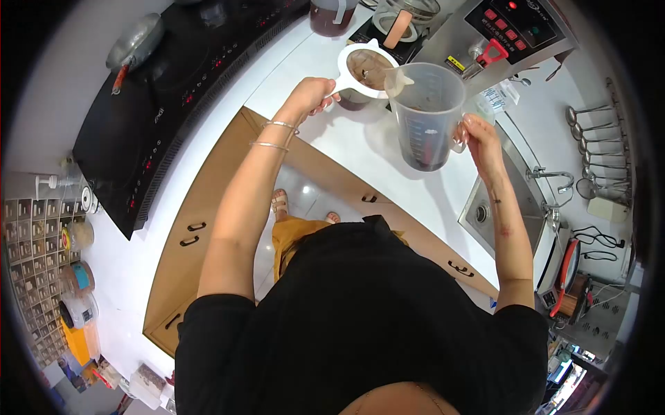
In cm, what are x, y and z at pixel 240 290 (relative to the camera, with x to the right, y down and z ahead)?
(-9.8, 8.6, 21.8)

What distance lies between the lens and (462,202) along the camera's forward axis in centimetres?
54.2

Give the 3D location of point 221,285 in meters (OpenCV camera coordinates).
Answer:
(-0.117, 0.078, 0.207)

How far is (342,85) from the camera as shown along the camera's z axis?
329 mm

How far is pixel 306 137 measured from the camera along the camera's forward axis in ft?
1.582

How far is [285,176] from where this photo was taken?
1.245 m

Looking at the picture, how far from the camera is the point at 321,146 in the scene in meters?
0.489

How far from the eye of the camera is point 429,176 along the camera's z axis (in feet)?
1.712

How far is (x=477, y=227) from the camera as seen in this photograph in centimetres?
77.7

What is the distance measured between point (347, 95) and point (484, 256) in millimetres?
653

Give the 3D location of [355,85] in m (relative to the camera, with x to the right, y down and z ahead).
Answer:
(0.052, -0.237, 0.334)

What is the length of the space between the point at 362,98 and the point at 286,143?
0.704ft

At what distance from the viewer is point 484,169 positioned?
262 millimetres

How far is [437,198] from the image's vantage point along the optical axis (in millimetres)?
531
